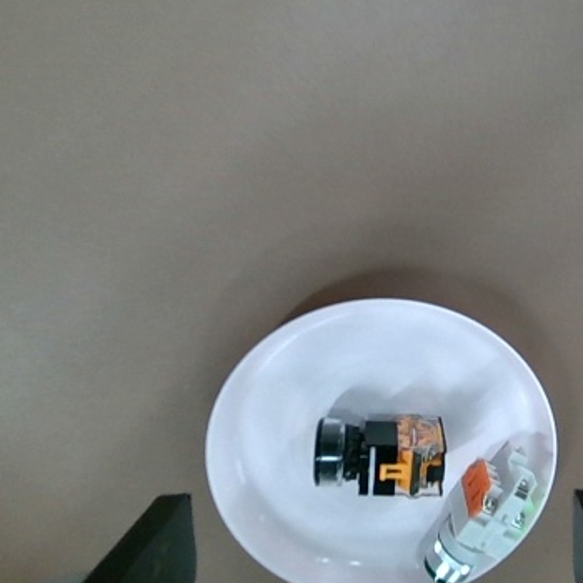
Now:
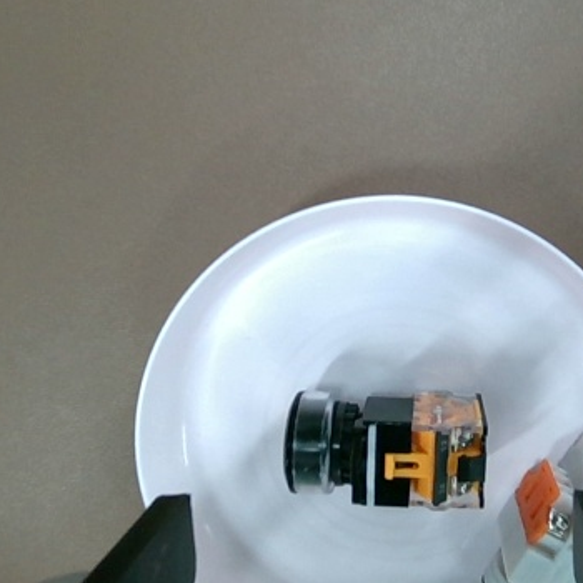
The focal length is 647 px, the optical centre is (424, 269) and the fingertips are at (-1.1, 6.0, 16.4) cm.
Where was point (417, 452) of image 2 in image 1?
[400, 463]
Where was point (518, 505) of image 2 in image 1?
[463, 488]
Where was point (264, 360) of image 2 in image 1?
[292, 393]
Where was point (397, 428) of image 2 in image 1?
[388, 449]
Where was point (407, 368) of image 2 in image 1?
[392, 399]
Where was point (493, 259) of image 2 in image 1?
[452, 333]
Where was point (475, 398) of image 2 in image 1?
[437, 421]
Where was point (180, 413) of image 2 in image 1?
[234, 430]
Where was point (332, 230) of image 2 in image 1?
[340, 315]
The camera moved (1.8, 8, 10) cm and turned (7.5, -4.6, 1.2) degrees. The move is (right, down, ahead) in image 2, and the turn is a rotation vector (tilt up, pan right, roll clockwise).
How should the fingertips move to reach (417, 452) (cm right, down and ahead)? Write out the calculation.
In image 1: (400, 463)
Lens distortion: small
With the camera's turn undone = (400, 463) rotated by (-7.5, 4.6, -1.2) degrees = (457, 560)
Shift in y = 560 − 452 = 108 px
Pixels from centre = 560 − 269 = 291 px
Depth = (focal length × move down − pixels from centre × move ahead) ÷ shift = (647 × 8 − 291 × 10) ÷ 108 = (5176 − 2910) ÷ 108 = 2266 ÷ 108 = 21.0 cm
Right of the camera = (x − centre x) × depth ÷ focal length = (417 − 424) × 21.0 ÷ 647 = -0.2 cm
Down from the camera = (y − centre y) × depth ÷ focal length = (452 − 269) × 21.0 ÷ 647 = 5.9 cm
From the fingertips = (right, down, depth) − fingertips = (-0.2, 5.9, 21.0) − (-1.1, 6.0, 16.4) = (0.9, -0.1, 4.6) cm
Between the fingers? no
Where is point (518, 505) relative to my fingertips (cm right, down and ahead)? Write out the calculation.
In image 1: (463, 488)
Lens distortion: small
With the camera's turn undone = (463, 488) rotated by (-7.5, 4.6, -1.2) degrees = (525, 588)
Shift in y = 588 − 505 = 83 px
Pixels from centre = 588 − 269 = 319 px
Depth = (focal length × move down − pixels from centre × move ahead) ÷ shift = (647 × 8 − 319 × 10) ÷ 83 = (5176 − 3190) ÷ 83 = 1986 ÷ 83 = 23.9 cm
Right of the camera = (x − centre x) × depth ÷ focal length = (518 − 424) × 23.9 ÷ 647 = 3.5 cm
Down from the camera = (y − centre y) × depth ÷ focal length = (505 − 269) × 23.9 ÷ 647 = 8.7 cm
From the fingertips = (right, down, depth) − fingertips = (3.5, 8.7, 23.9) − (-1.1, 6.0, 16.4) = (4.6, 2.7, 7.5) cm
Between the fingers? no
